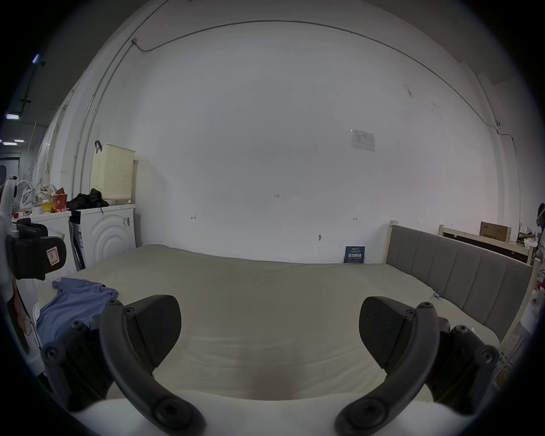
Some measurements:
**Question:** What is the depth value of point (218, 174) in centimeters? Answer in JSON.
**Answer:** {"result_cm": 112.6}

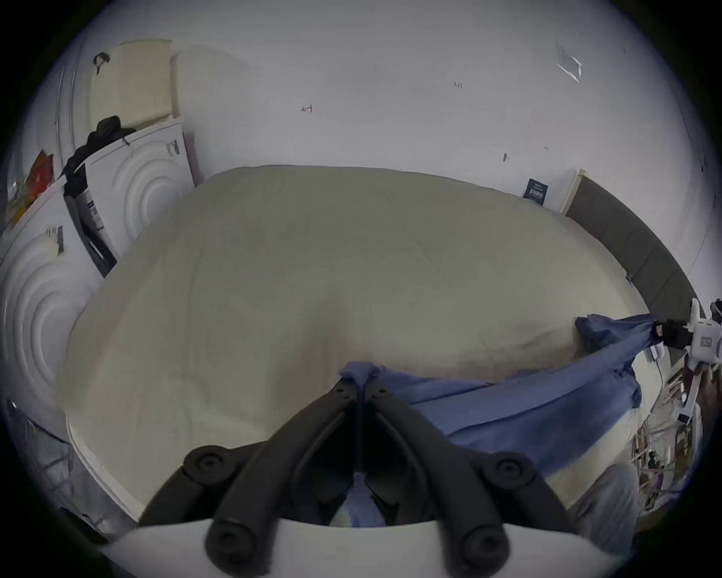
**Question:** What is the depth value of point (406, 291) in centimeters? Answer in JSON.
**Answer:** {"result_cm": 31.6}

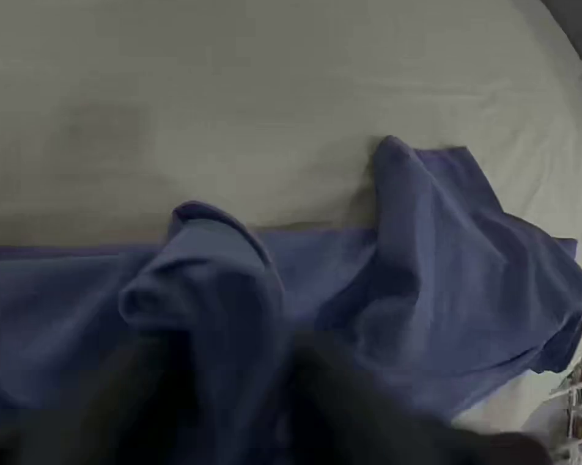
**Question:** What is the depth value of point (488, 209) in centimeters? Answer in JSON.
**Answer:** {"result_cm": 25.7}

